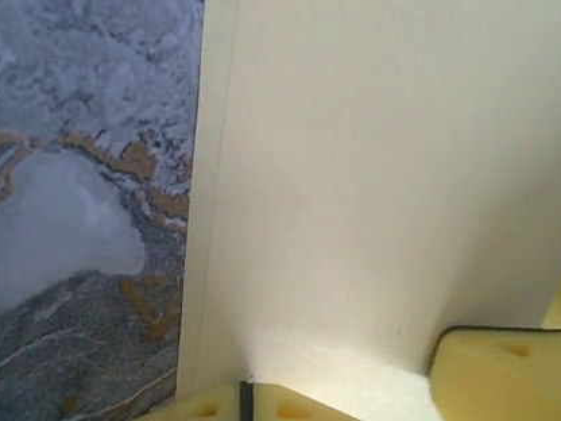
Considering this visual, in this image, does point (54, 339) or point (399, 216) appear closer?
point (54, 339)

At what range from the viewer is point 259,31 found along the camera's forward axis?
6.9 centimetres

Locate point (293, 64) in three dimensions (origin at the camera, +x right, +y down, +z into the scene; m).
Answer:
(0.002, -0.020, 0.073)

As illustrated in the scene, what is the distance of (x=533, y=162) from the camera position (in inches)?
4.17

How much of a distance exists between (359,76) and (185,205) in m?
0.032

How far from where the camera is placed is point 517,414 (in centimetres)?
8.8

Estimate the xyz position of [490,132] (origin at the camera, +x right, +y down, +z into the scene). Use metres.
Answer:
(0.037, -0.014, 0.097)

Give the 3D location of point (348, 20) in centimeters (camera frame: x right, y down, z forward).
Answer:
(0.9, -2.7, 7.5)

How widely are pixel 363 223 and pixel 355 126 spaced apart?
0.017m

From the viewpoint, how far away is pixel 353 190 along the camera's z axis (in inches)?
3.41

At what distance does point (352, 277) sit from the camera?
0.093 m

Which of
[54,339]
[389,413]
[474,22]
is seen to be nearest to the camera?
[54,339]

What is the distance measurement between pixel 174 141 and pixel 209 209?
1.2cm

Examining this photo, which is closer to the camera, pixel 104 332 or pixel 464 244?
pixel 104 332

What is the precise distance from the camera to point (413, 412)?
11.7 cm

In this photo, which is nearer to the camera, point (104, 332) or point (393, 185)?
point (104, 332)

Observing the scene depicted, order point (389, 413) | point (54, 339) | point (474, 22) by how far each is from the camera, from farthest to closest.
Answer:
1. point (389, 413)
2. point (474, 22)
3. point (54, 339)

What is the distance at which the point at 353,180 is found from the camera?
0.086 m

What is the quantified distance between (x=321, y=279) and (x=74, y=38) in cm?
5.5

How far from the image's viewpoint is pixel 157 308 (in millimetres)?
72

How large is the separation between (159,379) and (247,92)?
1.72 inches

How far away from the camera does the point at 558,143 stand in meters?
0.108
